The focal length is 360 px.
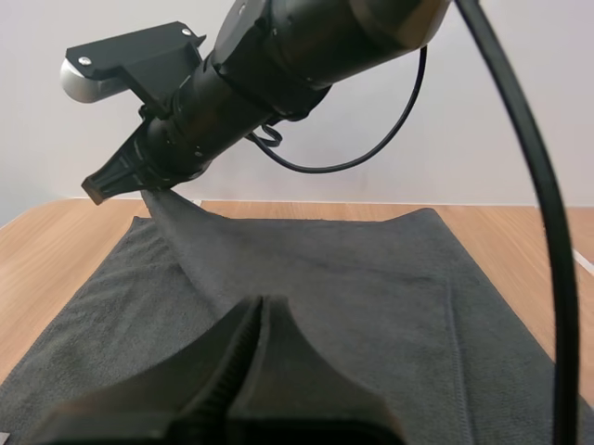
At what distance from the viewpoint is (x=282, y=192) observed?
0.490 meters

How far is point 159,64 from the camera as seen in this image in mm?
264

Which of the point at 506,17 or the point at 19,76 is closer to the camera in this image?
the point at 506,17

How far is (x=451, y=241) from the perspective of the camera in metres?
0.399

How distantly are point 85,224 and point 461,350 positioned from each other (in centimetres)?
43.0

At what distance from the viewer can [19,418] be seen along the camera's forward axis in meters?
0.227

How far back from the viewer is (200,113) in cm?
24.1

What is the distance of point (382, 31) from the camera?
13.5 centimetres

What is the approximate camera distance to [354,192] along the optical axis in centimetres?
48.8

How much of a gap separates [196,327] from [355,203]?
0.916 ft

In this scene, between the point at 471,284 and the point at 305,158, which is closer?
the point at 471,284

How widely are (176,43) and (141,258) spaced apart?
21.4cm

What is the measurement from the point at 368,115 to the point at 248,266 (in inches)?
9.06

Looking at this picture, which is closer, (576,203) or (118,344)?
(118,344)

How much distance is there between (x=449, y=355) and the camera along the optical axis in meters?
0.270

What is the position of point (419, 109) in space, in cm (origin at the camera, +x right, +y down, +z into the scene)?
(14.0, -13.2, 43.0)

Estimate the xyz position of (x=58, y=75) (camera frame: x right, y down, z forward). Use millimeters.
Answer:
(-285, -168, 415)
